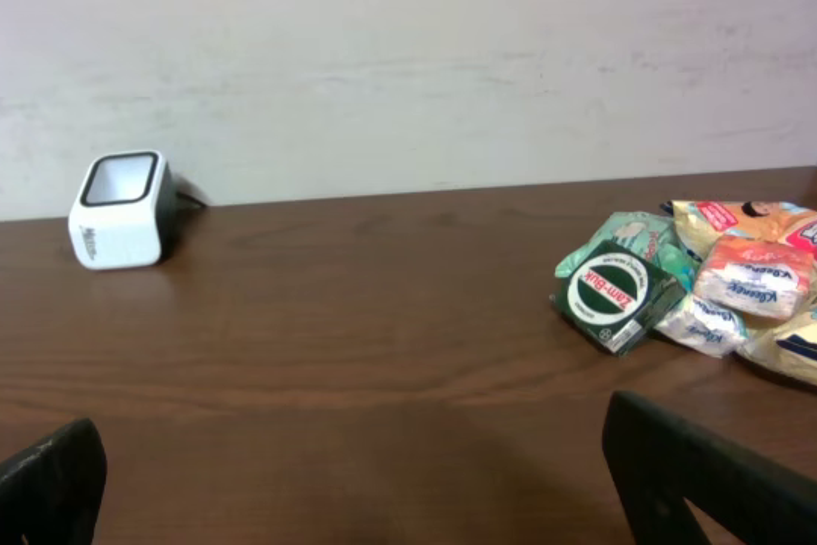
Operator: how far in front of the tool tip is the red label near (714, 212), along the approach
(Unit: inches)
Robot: 11.4 in.
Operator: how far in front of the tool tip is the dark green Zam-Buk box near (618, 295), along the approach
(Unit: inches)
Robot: 9.0 in.
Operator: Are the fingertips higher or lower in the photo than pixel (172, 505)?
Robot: Higher.
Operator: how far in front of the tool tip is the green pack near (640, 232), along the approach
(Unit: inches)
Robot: 12.0 in.
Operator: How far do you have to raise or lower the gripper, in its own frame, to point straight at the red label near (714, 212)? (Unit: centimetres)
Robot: Down by 4.3 cm.
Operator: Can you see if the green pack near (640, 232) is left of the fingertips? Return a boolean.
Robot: False
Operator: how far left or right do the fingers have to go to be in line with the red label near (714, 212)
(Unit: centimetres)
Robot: Right by 28.6 cm.
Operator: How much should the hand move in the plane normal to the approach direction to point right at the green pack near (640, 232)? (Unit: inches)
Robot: Right by 9.6 in, down by 2.6 in.
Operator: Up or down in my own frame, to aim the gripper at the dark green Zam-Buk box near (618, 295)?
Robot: Down.
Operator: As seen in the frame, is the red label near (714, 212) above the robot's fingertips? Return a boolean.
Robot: True.
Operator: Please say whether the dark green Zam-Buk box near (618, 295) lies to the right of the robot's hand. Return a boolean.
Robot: True
